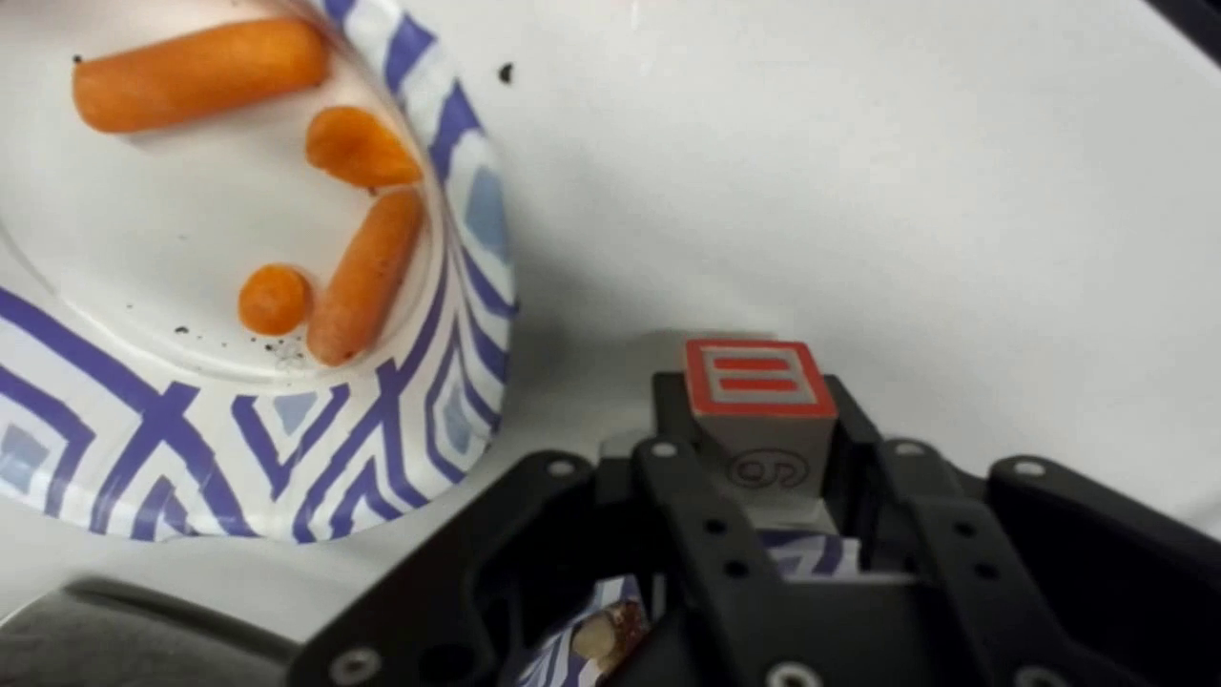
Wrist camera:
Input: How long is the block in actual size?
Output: 41 mm
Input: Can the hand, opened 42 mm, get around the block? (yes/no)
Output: yes
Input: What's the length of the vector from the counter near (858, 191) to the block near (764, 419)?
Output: 56 mm
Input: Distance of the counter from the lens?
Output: 154 mm
